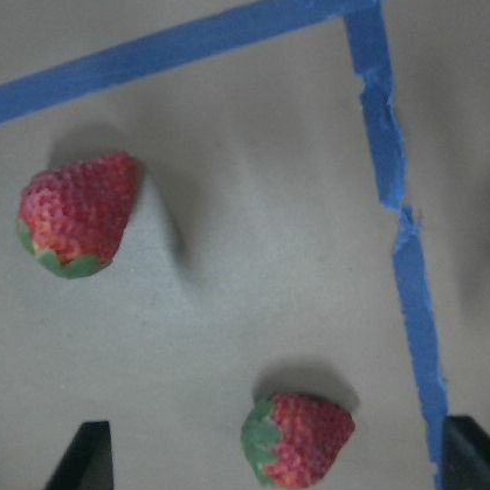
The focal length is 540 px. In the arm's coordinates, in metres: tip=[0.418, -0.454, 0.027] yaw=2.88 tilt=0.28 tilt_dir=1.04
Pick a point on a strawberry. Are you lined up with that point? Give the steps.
Strawberry: pixel (75, 207)
Where the gripper would land: (274, 364)
Error right in the picture ≈ -0.052 m
Error up in the picture ≈ 0.068 m
Picture right, in the arm's axes = (cos(yaw), sin(yaw)) = (cos(2.88), sin(2.88)) = (-0.966, 0.259)
Picture up, in the arm's axes = (-sin(yaw), cos(yaw)) = (-0.259, -0.966)
Move = error right × picture right + error up × picture up = -0.052 × (-0.966, 0.259) + 0.068 × (-0.259, -0.966) = (0.033, -0.079) m
New position = tip + move = (0.418, -0.454) + (0.033, -0.079) = (0.451, -0.533) m
Distance to move = √(0.033² + (-0.079)²) = 0.086 m
Lined up (within 0.02 m)? 0.086 ≥ 0.02, so no
